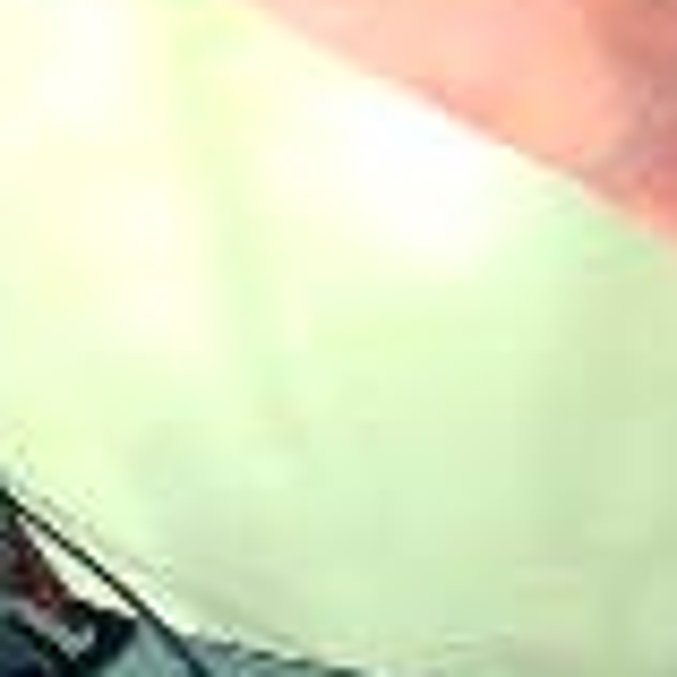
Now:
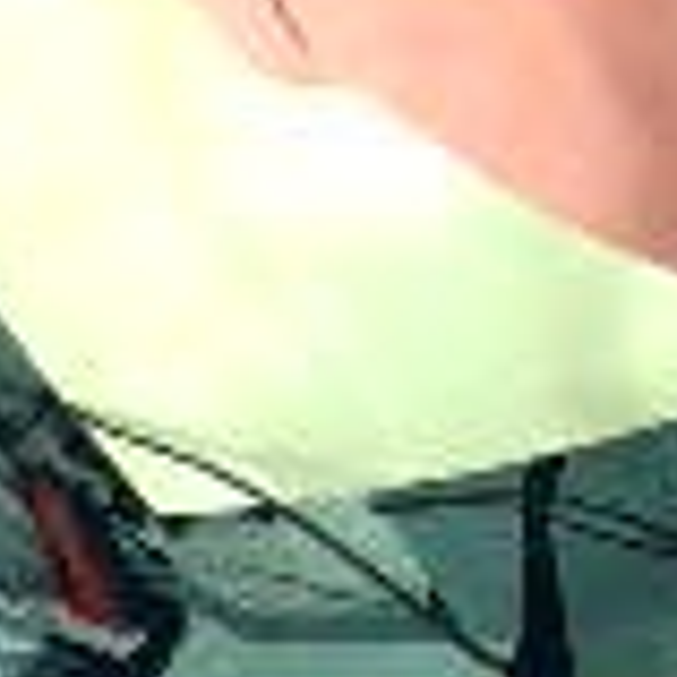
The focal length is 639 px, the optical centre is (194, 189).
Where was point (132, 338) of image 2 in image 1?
[53, 434]
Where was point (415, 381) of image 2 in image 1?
[369, 583]
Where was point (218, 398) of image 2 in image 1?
[142, 522]
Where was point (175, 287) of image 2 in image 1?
[99, 401]
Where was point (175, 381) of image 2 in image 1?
[97, 490]
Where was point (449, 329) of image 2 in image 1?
[421, 548]
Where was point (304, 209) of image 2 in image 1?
[256, 369]
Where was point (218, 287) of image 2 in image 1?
[146, 417]
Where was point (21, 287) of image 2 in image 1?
out of view
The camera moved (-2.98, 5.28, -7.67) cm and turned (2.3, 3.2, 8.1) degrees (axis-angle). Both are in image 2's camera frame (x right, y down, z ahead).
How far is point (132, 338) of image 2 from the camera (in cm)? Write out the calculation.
Same point in image 1: (53, 434)
Lens distortion: too large to triangulate
Depth: about 35.7 cm
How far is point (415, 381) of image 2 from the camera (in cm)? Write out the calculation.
Same point in image 1: (369, 583)
Lens distortion: too large to triangulate
Depth: about 28.0 cm
